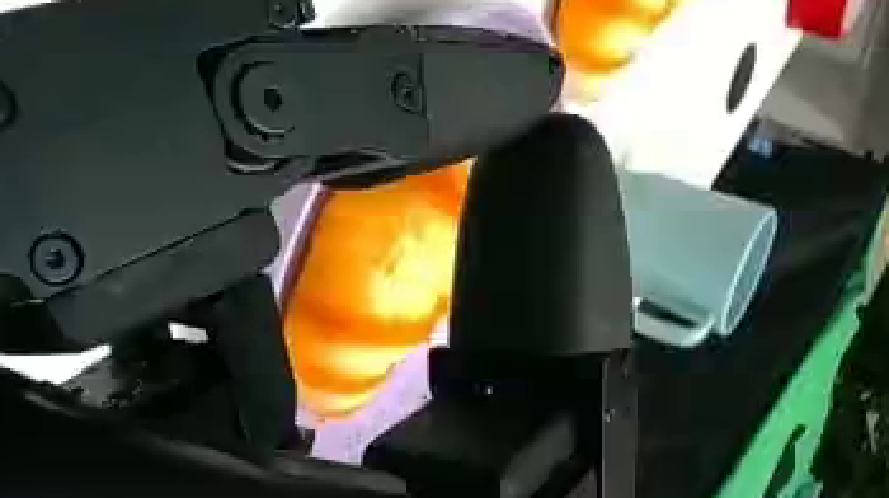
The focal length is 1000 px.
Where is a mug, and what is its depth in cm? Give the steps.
Location: (699, 245)
Endpoints: (658, 339), (702, 188)
Size in the image = sqrt((702 - 658)^2 + (339 - 188)^2) = 157 px
True size: about 9.1 cm
Depth = focal length * true size / size in the image = 1000 * 9.1 / 157 = 58.0 cm
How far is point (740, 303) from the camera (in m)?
0.579
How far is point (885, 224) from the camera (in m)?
1.241
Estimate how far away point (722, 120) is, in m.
0.756
